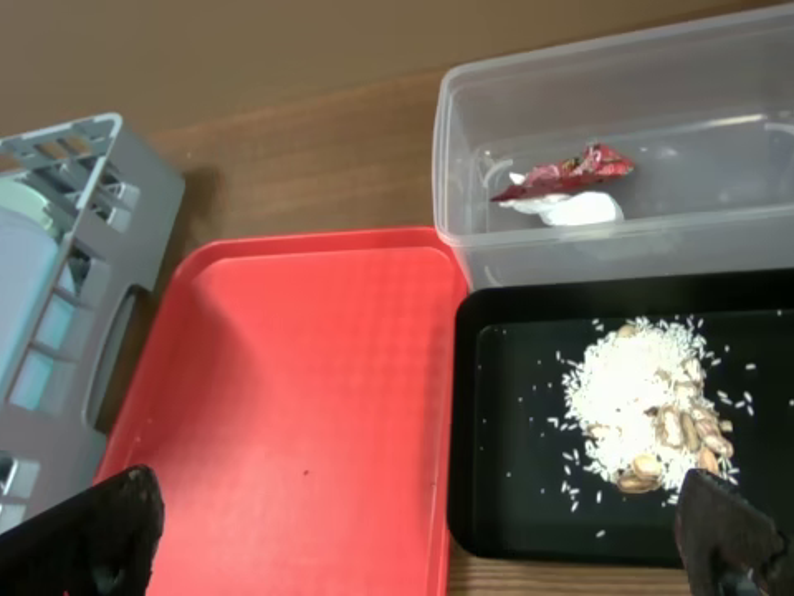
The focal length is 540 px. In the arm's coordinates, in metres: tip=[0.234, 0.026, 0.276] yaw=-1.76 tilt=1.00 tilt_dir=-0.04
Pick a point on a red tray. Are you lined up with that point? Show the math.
Red tray: at (285, 416)
Where the gripper would land if lowered vertically: (524, 590)
Gap right in the image ≈ -0.180 m
Gap up in the image ≈ 0.126 m
Image right, in the arm's axes = (cos(yaw), sin(yaw)) = (cos(-1.76), sin(-1.76)) = (-0.188, -0.982)
Image up, in the arm's axes = (-sin(yaw), cos(yaw)) = (0.982, -0.188)
Move = gap right · image right + gap up · image up = -0.180 · (-0.188, -0.982) + 0.126 · (0.982, -0.188) = (0.158, 0.153) m
Goal = tip + move = (0.234, 0.026) + (0.158, 0.153) = (0.392, 0.179) m
Distance to move = √(0.158² + 0.153²) = 0.220 m
Lined up (within 0.02 m)? 0.220 ≥ 0.02, so no
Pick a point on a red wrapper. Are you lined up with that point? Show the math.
Red wrapper: at (601, 164)
Where the gripper would land if lowered vertically: (524, 590)
Gap right in the image ≈ 0.098 m
Gap up in the image ≈ 0.320 m
Image right, in the arm's axes = (cos(yaw), sin(yaw)) = (cos(-1.76), sin(-1.76)) = (-0.188, -0.982)
Image up, in the arm's axes = (-sin(yaw), cos(yaw)) = (0.982, -0.188)
Move = gap right · image right + gap up · image up = 0.098 · (-0.188, -0.982) + 0.320 · (0.982, -0.188) = (0.296, -0.156) m
Goal = tip + move = (0.234, 0.026) + (0.296, -0.156) = (0.530, -0.130) m
Distance to move = √(0.296² + (-0.156)²) = 0.335 m
Lined up (within 0.02 m)? 0.335 ≥ 0.02, so no
